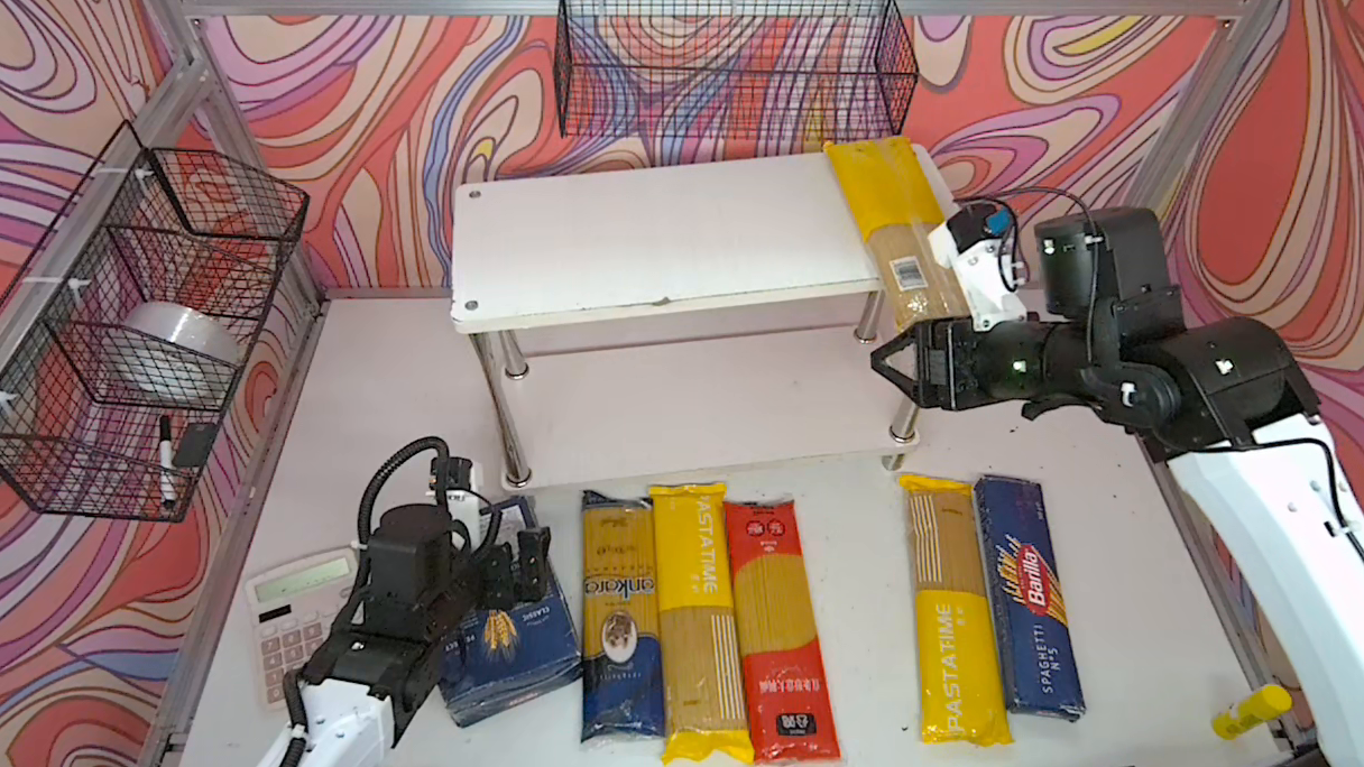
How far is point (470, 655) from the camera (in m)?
0.820
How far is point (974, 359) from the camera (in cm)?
59.9
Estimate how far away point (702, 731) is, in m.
0.814
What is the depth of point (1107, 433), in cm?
108.6
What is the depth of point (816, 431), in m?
0.996
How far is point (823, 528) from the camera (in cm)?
98.0
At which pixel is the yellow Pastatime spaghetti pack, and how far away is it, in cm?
(702, 690), 83.6 cm
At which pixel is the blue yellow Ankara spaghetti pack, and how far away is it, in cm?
(620, 656), 86.0 cm
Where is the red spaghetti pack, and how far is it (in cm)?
(792, 722), 81.7 cm
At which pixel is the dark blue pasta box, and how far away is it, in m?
(514, 652), 0.820 m
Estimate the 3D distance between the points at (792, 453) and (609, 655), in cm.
31.4
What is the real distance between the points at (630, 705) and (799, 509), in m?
0.309
